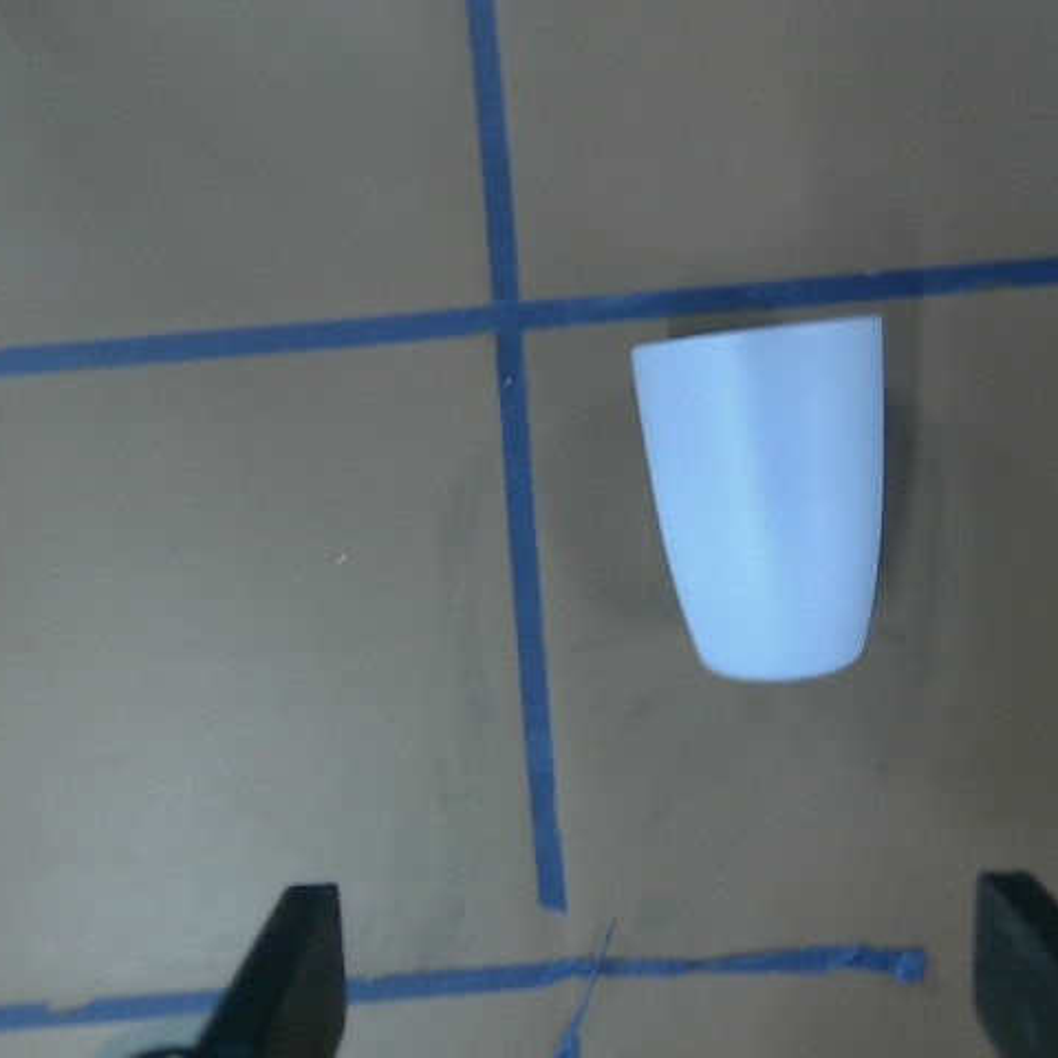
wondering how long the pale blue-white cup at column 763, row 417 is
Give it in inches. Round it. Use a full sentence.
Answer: A ruler laid along the pale blue-white cup at column 763, row 417 would read about 4 inches.
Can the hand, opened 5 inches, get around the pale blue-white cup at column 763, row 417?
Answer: Yes.
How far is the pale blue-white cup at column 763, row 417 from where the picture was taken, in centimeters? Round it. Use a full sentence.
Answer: The range from the camera to the pale blue-white cup at column 763, row 417 is 30 centimeters.
